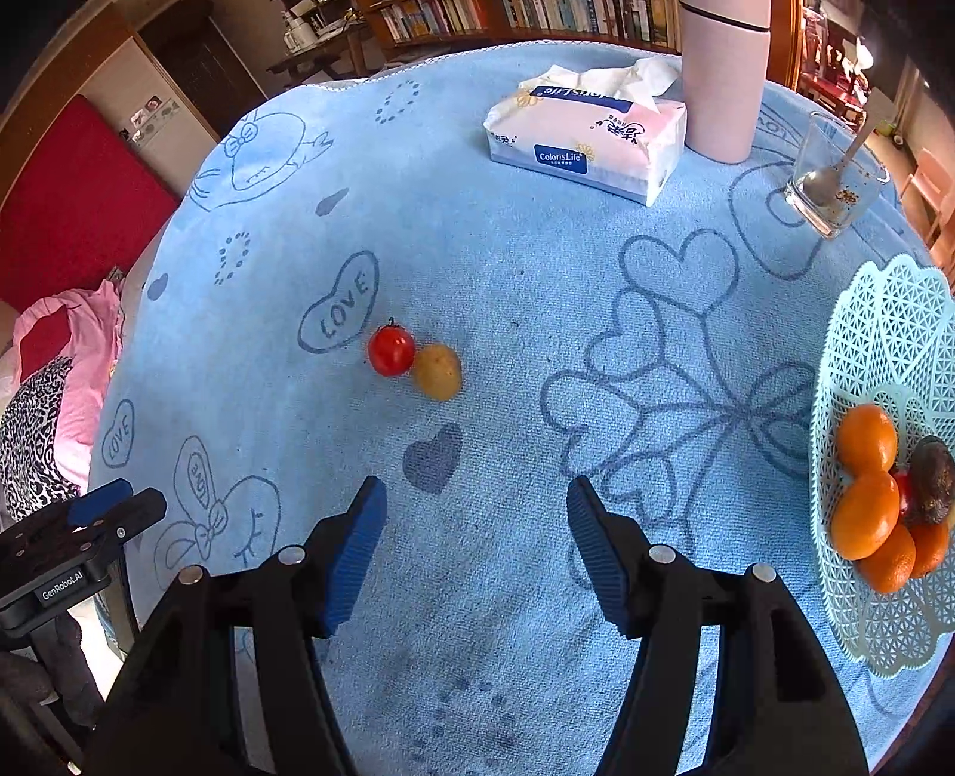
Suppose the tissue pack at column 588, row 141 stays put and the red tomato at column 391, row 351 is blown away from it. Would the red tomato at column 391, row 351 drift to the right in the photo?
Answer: no
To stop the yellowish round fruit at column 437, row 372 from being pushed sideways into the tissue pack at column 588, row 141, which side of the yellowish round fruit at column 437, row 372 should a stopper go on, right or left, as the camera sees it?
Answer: right
